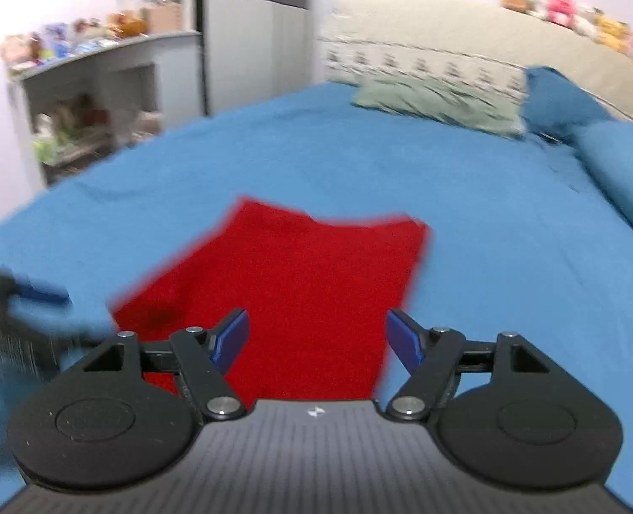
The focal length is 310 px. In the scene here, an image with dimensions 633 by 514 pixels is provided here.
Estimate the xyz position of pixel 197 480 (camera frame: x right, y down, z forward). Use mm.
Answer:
(-20, 37, 39)

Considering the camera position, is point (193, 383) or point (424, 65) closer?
point (193, 383)

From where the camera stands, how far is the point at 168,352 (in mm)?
87

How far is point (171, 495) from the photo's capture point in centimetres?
3.5

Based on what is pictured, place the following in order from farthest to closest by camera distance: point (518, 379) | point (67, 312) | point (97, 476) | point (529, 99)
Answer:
point (529, 99) > point (67, 312) > point (518, 379) > point (97, 476)

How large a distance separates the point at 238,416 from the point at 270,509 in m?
0.025

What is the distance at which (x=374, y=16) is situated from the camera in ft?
3.872

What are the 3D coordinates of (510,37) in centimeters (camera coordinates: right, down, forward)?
(88.3, -99.2, 94.8)

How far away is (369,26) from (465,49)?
1.567 ft

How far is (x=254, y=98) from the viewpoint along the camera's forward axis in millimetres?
1258

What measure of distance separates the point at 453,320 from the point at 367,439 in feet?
0.964

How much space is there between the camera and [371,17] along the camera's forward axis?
1.186m

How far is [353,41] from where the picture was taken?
4.169 ft

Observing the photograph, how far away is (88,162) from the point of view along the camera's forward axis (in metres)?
0.889

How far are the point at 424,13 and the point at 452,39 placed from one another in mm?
192

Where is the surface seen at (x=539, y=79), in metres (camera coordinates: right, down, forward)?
(0.971, -0.767, 0.937)

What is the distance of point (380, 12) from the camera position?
1160 mm

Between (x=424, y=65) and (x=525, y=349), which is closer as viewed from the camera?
(x=525, y=349)

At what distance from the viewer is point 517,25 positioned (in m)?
0.910

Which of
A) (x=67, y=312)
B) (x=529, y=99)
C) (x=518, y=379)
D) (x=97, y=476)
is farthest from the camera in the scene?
(x=529, y=99)

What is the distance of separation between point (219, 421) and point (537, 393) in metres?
0.072

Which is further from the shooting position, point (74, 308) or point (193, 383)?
point (74, 308)

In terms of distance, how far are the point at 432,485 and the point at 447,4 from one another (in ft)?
5.509
